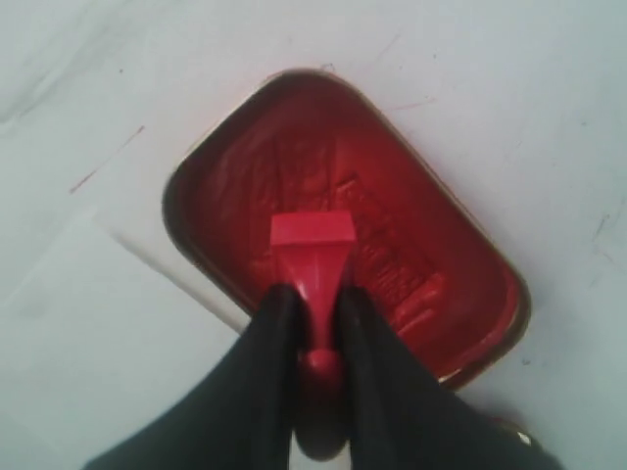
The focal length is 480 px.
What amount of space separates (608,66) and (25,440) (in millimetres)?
286

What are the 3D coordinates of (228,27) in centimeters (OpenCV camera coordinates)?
(-3.0, -6.7, 17.7)

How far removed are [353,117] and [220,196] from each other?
58 millimetres

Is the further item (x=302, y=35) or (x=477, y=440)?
(x=302, y=35)

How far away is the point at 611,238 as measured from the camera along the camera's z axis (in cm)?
19.3

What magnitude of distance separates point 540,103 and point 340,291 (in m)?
0.12

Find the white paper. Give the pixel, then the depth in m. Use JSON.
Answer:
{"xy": [83, 338], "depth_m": 0.206}

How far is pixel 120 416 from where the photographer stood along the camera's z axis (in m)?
0.21

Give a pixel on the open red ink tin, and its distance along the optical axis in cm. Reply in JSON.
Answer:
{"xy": [411, 220], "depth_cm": 18.4}

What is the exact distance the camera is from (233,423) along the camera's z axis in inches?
2.61

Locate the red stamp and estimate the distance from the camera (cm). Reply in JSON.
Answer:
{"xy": [312, 238], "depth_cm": 11.5}

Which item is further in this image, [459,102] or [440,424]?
[459,102]

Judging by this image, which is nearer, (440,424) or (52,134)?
(440,424)

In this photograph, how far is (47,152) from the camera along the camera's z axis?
0.19m

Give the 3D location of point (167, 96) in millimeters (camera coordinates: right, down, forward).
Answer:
(-55, -44, 183)

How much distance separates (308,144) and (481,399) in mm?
134

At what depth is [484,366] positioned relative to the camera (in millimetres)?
198

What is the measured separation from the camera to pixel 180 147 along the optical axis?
186mm

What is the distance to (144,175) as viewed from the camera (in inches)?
7.46

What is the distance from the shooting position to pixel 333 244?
0.11 metres
